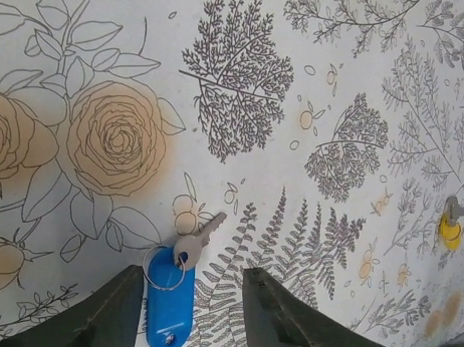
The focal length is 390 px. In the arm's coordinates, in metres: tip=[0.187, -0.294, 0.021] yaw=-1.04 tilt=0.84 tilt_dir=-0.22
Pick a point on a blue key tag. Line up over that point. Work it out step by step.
Blue key tag: pixel (170, 304)
Going straight down, the gripper lands at: (173, 268)
Offset right in the image: about -0.002 m
Offset up in the image: about -0.015 m
Image right, in the arm's axes = (cos(yaw), sin(yaw)) = (cos(-1.04), sin(-1.04)) = (0.506, -0.862)
Image up, in the arm's axes = (-sin(yaw), cos(yaw)) = (0.862, 0.506)
Move = offset right * image right + offset up * image up = -0.002 * (0.506, -0.862) + (-0.015) * (0.862, 0.506) = (-0.014, -0.006) m
New position = tip + move = (0.187, -0.294) + (-0.014, -0.006) = (0.173, -0.300) m
Length of the move = sqrt((-0.014)^2 + (-0.006)^2) = 0.015 m
Lined up to begin with (within 0.02 m)? 0.015 < 0.02, so yes
